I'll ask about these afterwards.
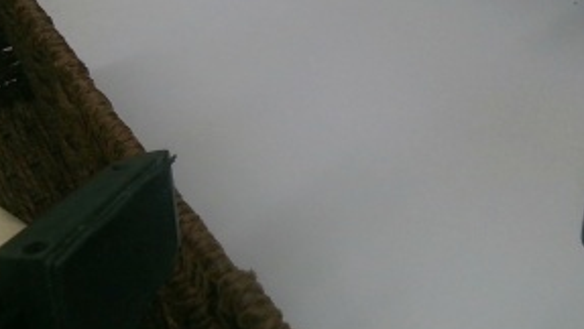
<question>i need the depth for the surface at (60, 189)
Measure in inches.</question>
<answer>~10 inches.</answer>
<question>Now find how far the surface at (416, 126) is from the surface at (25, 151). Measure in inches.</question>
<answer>~9 inches.</answer>
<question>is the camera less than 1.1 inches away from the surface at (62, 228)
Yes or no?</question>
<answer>No.</answer>
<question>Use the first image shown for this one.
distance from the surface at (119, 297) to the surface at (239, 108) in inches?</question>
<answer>~9 inches.</answer>
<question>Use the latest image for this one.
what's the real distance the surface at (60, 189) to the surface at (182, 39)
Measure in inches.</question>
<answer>~6 inches.</answer>
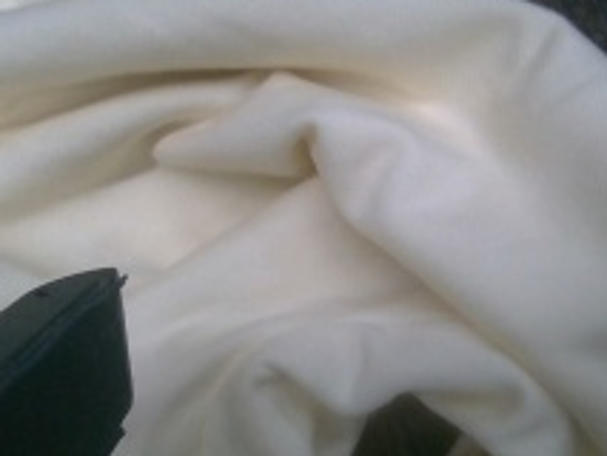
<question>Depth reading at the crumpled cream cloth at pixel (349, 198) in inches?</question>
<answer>~4 inches.</answer>
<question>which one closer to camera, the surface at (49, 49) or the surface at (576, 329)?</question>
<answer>The surface at (576, 329).</answer>
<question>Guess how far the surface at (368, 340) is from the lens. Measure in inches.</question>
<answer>~4 inches.</answer>
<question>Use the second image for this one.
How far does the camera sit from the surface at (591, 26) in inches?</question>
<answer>~6 inches.</answer>
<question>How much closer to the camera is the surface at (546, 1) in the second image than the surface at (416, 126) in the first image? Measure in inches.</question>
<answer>6 inches.</answer>
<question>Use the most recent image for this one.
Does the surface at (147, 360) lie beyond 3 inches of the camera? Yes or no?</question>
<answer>Yes.</answer>
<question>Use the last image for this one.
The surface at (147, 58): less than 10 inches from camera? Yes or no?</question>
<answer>Yes.</answer>
